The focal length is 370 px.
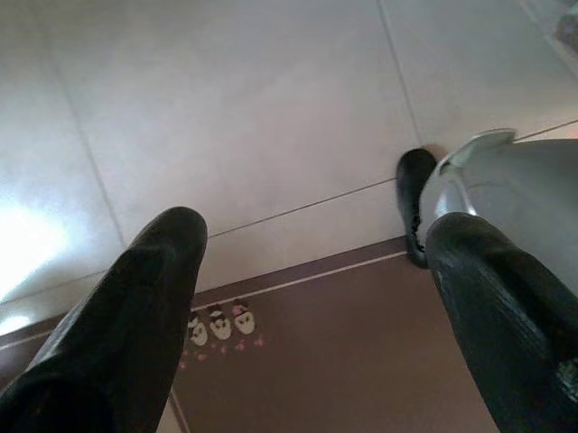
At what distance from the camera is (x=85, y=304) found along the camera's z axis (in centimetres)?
6.2

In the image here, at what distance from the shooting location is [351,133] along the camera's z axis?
57.9cm

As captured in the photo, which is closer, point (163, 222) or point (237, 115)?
point (163, 222)

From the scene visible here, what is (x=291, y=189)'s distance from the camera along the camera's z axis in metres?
0.606

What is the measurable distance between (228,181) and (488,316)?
569 mm

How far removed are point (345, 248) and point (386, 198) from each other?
0.348 ft

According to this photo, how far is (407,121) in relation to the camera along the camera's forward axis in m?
0.564

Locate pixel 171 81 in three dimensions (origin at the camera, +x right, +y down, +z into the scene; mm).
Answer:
(-196, -218, 595)

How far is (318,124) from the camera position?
582 mm

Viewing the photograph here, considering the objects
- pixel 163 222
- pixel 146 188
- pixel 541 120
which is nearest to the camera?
pixel 163 222

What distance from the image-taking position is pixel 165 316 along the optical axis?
2.78 inches

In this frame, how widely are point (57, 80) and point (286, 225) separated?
0.464m

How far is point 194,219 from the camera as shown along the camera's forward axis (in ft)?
0.321

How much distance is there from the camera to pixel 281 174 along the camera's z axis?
60.3 centimetres

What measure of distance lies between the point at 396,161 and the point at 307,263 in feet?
0.728

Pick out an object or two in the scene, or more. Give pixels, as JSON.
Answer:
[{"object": "brown mat", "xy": [342, 361]}]

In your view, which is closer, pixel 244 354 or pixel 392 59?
pixel 392 59

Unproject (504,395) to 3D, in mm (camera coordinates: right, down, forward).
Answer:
(41, 35, 70)
